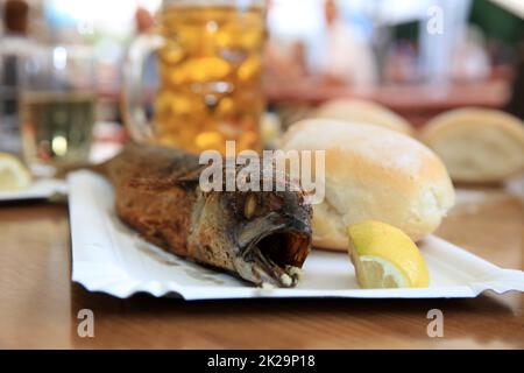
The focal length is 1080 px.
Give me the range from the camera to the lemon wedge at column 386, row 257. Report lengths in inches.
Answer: Around 21.4 inches
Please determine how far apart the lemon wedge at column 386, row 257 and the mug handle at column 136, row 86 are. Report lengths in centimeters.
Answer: Around 45.8 centimeters
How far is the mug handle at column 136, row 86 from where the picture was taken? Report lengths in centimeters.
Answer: Around 94.9 centimeters
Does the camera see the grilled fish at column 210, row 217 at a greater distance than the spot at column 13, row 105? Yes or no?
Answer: No
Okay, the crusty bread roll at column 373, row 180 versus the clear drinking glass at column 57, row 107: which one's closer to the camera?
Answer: The crusty bread roll
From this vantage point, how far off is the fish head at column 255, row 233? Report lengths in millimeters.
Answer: Around 527 millimeters
